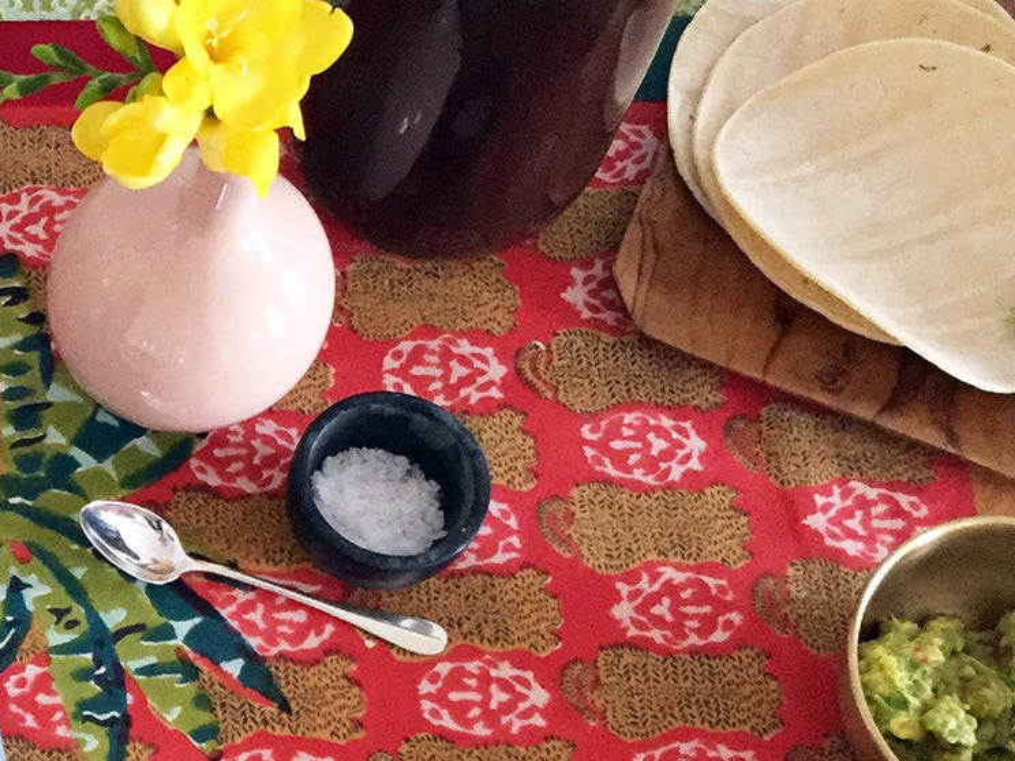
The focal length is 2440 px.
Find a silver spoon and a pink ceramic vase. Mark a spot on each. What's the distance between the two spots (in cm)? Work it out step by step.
Silver spoon: pixel (172, 559), depth ≈ 81.0 cm
Pink ceramic vase: pixel (188, 295), depth ≈ 75.6 cm
Offset in the image plane ≈ 8.0 cm
Depth offset = 81.0 - 75.6 = 5.4 cm
Distance = √(offset in the image plane² + depth offset²) = √(8.0² + 5.4²) = 9.7 cm
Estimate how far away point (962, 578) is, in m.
0.81
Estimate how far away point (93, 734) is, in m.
0.80
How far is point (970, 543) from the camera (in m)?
0.80
